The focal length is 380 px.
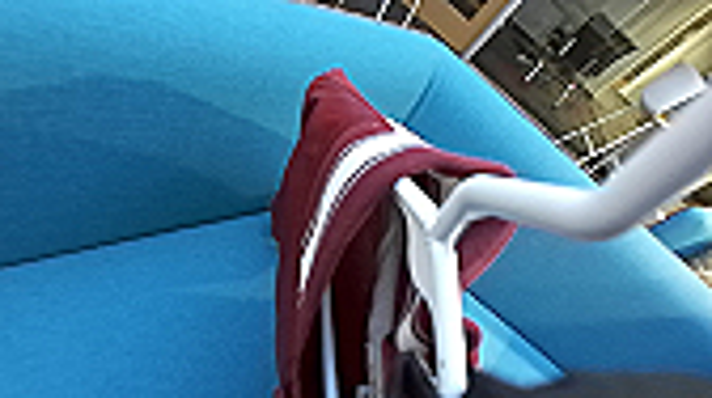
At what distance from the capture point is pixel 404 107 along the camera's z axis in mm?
710

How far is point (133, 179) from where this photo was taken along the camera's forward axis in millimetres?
468

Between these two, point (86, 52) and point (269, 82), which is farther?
point (269, 82)

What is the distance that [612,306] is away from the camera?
2.556ft

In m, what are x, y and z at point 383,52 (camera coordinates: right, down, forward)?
(0.050, -0.240, 0.581)

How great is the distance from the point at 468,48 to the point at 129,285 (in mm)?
3407

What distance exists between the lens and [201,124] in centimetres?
46.8

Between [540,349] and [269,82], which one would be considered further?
[540,349]

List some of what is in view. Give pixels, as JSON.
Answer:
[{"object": "hanger", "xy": [447, 285]}]

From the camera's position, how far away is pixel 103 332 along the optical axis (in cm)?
46.4

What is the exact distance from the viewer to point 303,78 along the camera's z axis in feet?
1.626

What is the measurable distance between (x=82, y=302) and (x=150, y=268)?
8.9cm

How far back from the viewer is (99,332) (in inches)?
18.19

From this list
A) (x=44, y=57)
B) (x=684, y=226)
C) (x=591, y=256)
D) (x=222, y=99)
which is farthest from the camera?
(x=684, y=226)

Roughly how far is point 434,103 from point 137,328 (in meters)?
0.602

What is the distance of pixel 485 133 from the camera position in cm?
71.1

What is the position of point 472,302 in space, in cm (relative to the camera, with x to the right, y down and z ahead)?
(29.1, 22.3, 90.9)

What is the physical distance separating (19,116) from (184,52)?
0.512 feet
